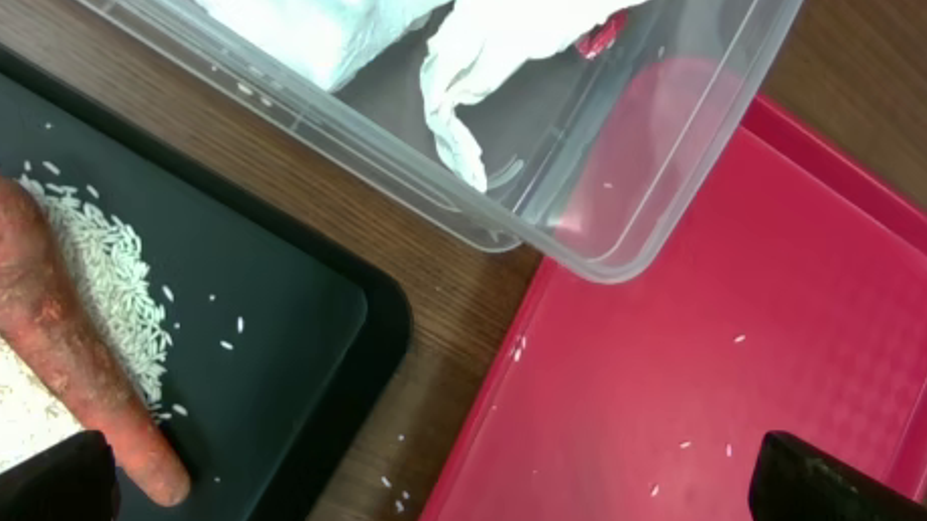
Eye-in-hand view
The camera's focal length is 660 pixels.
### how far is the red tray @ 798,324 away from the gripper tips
346 mm

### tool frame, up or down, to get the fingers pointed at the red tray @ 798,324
down

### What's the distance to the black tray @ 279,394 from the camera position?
288 mm

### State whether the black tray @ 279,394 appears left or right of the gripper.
left

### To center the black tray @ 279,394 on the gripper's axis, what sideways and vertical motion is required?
left by 70 mm and down by 118 mm

